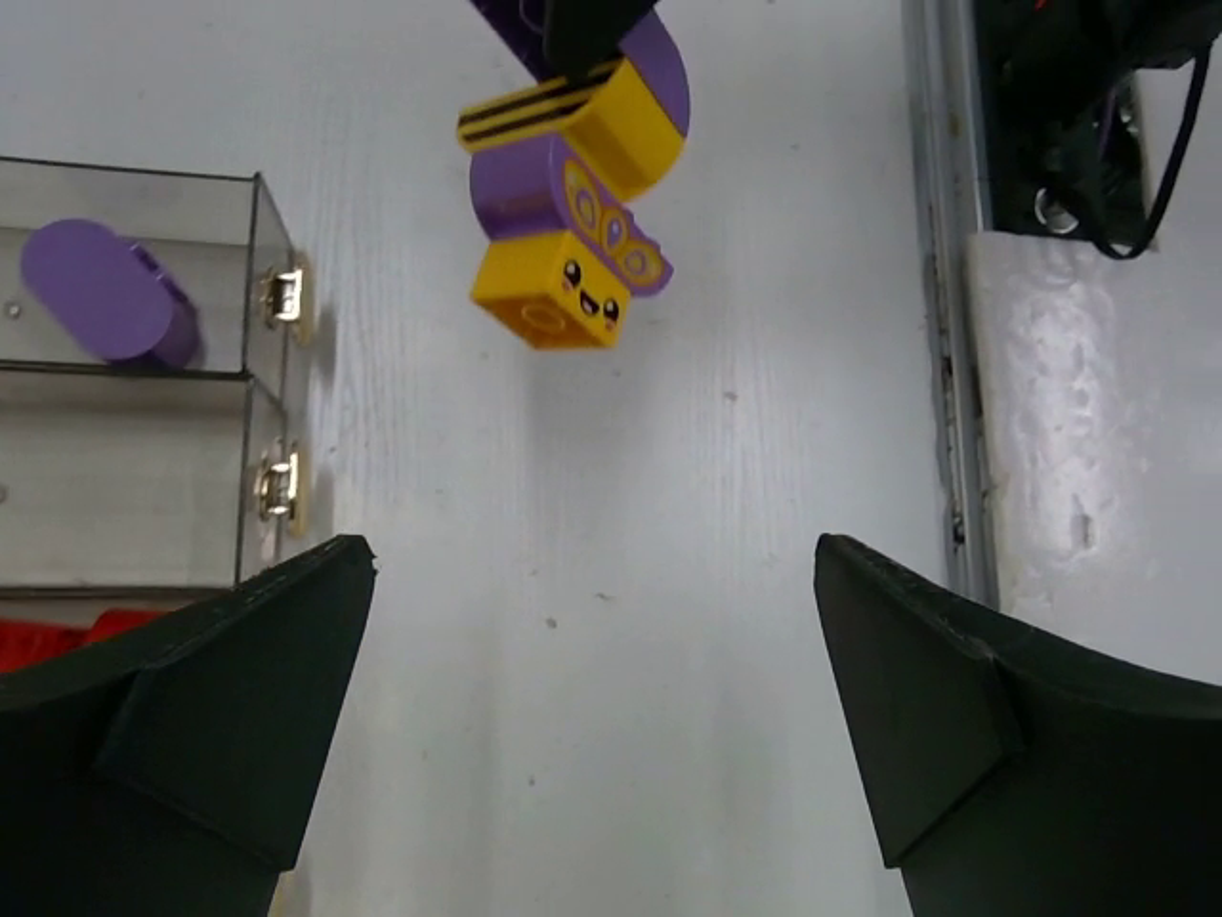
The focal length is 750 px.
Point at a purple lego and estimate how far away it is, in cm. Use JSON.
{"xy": [531, 186], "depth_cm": 19.7}
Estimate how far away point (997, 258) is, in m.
0.423
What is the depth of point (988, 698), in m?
0.081
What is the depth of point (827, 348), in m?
0.398
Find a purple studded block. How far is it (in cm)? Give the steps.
Location: (111, 297)
Edge pixels: (71, 333), (152, 261)
Apparent span = √((152 − 71)² + (333 − 261)²) = 108 px
Physical span ≈ 4.3 cm
Depth = focal length × physical span / apparent span = 750 × 4.3 / 108 = 29.9 cm
